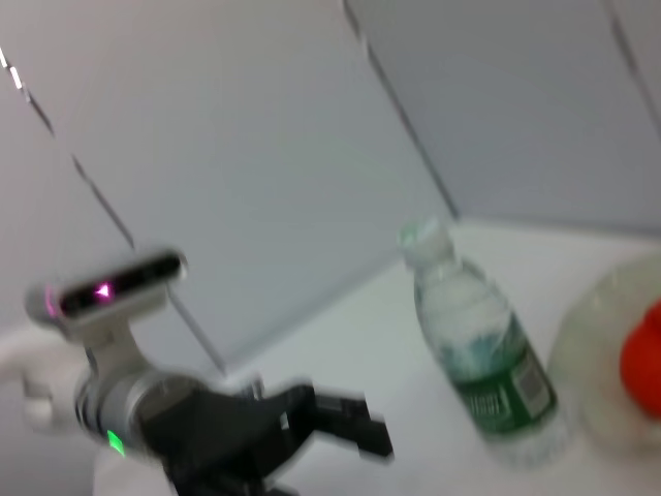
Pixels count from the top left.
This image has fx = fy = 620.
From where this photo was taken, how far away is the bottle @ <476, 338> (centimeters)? 38.4 cm
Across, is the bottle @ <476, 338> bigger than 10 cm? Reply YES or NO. NO
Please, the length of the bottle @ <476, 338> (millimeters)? 177 mm
